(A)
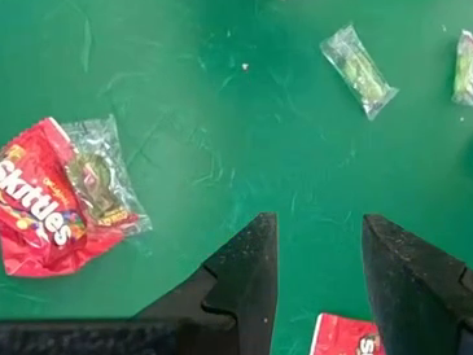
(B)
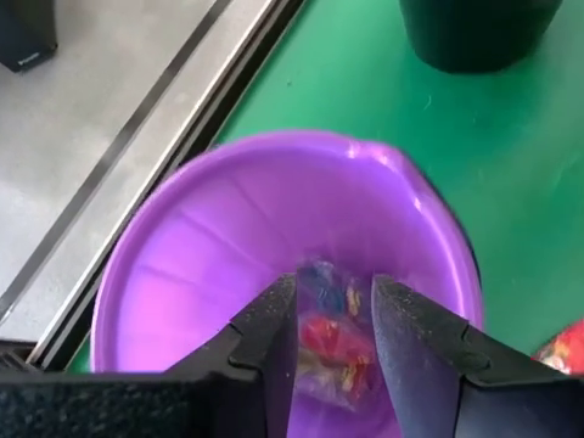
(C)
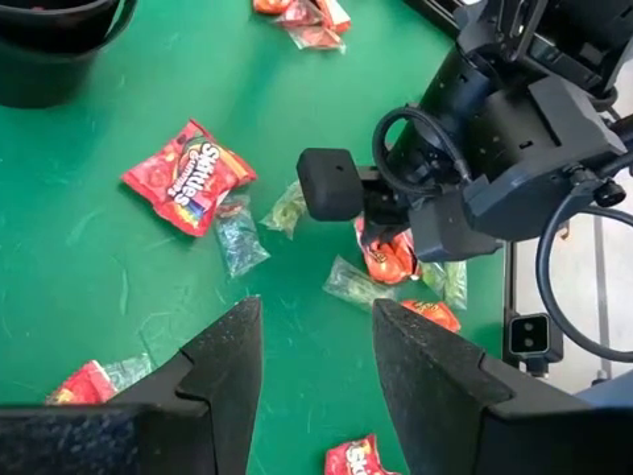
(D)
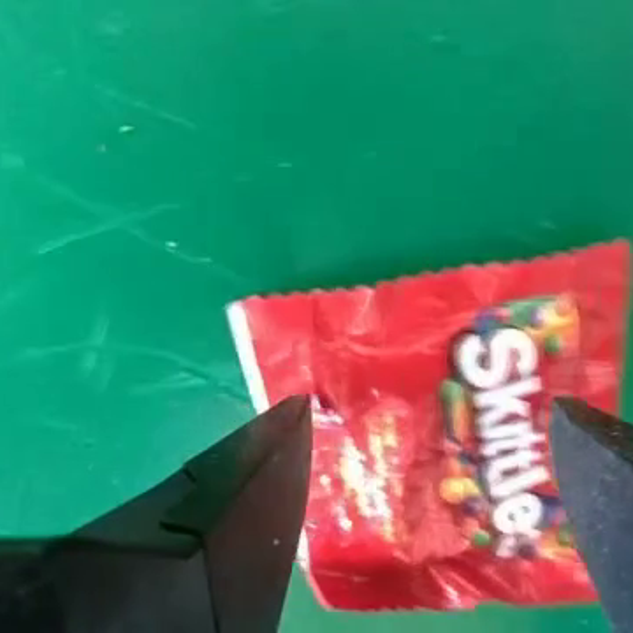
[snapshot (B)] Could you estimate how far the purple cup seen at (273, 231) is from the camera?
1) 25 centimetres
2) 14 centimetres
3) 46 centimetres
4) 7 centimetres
1)
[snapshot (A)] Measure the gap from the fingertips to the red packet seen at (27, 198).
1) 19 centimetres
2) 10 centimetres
1)
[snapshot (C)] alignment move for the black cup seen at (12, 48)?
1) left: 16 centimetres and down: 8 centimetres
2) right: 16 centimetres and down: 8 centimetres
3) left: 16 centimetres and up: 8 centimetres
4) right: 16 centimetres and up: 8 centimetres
3)
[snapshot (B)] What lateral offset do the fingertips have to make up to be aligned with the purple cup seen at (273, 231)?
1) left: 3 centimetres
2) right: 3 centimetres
1)
